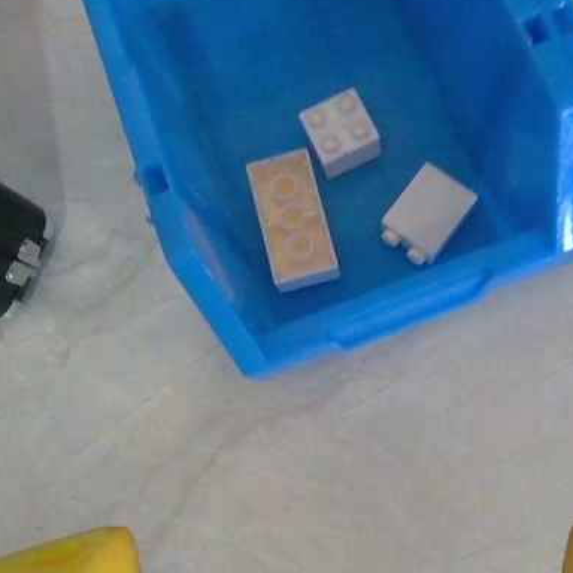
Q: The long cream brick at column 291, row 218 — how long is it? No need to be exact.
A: Approximately 7 cm.
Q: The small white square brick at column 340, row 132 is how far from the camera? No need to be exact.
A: Somewhere near 29 cm.
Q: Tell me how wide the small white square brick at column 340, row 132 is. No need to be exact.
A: Best guess: 3 cm.
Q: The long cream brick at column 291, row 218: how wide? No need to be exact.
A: 3 cm
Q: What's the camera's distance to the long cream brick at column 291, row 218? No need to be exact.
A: Depth: 29 cm.
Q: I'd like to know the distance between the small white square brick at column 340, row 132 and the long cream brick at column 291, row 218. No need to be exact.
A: Somewhere around 5 cm.
